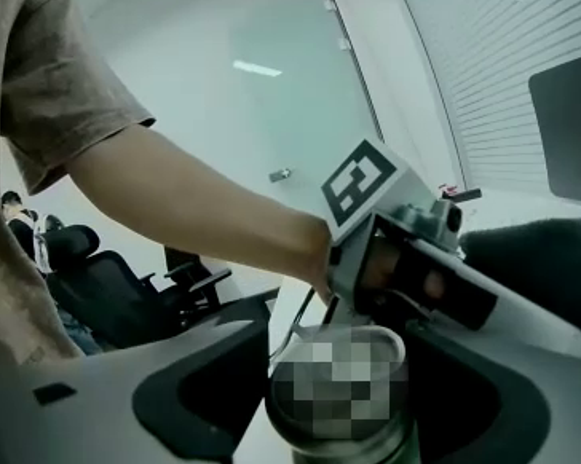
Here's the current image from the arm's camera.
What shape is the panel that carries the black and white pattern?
The patterned panel is square.
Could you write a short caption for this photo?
A person's arm reaches toward a gripper device in a bright office with black chairs.
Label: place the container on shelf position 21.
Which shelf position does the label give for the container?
The label gives shelf position 21.
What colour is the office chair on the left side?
The office chair is black.
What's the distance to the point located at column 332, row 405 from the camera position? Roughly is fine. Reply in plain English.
The picture puts the point located at column 332, row 405 at a depth of 82mm.
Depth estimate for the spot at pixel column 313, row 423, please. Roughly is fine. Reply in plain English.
The estimated depth of the spot at pixel column 313, row 423 from the camera is 81mm.
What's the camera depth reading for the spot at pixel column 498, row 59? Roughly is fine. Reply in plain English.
The z-distance from the camera to the spot at pixel column 498, row 59 is 330mm.
